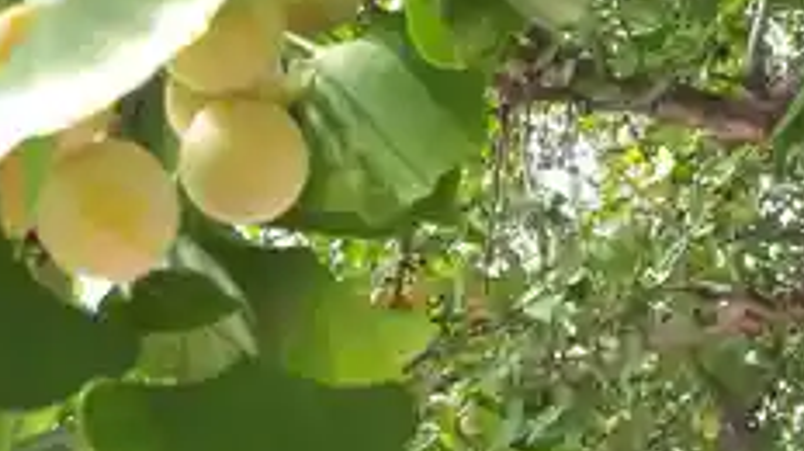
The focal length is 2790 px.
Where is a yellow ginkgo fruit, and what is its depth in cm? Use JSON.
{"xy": [109, 213], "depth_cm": 49.7}
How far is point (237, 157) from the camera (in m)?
0.51
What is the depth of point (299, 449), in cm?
55.7
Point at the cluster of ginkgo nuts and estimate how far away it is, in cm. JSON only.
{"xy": [129, 182], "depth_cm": 50.1}
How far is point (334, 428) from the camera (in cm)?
56.3
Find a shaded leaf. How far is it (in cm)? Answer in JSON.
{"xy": [60, 74], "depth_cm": 43.7}
